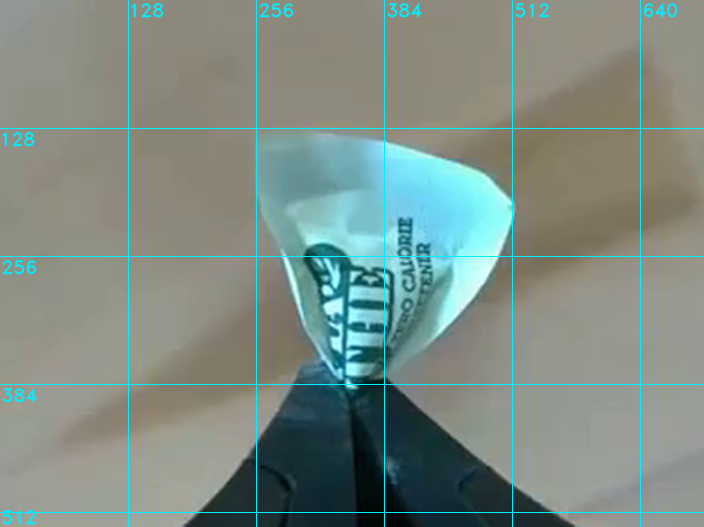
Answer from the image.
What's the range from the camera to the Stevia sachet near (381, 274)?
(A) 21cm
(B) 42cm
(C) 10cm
C
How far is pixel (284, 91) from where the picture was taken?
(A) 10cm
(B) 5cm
A
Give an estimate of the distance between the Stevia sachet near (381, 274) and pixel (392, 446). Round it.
3cm
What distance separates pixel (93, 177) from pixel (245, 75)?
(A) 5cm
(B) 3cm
B
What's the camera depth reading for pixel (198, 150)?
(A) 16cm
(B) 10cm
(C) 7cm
B
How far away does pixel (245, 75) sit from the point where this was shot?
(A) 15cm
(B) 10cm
B
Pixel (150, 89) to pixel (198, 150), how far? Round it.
1cm
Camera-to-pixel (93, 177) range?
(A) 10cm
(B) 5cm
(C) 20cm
A
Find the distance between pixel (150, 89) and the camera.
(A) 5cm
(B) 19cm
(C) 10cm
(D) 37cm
C
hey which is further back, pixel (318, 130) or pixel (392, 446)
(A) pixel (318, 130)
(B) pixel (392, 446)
A
